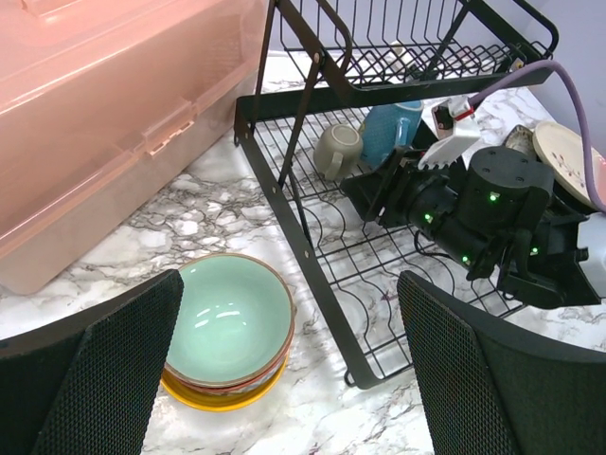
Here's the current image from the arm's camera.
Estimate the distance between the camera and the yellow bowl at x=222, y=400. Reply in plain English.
Looking through the camera, the yellow bowl at x=222, y=400 is about 0.306 metres away.
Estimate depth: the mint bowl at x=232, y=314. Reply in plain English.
The scene depth at the mint bowl at x=232, y=314 is 0.335 metres.
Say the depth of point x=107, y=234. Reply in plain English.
Point x=107, y=234 has a depth from the camera of 0.437 metres.
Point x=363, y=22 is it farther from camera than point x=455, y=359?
Yep.
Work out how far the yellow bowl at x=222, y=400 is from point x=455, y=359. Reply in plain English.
Measured in 3D, the distance from the yellow bowl at x=222, y=400 to point x=455, y=359 is 0.261 metres.
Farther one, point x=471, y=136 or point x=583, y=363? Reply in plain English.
In this photo, of point x=471, y=136 and point x=583, y=363, the more distant one is point x=471, y=136.
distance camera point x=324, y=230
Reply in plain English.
The estimated depth of point x=324, y=230 from the camera is 0.513 metres.
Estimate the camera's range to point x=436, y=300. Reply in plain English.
Looking through the camera, point x=436, y=300 is about 0.108 metres away.
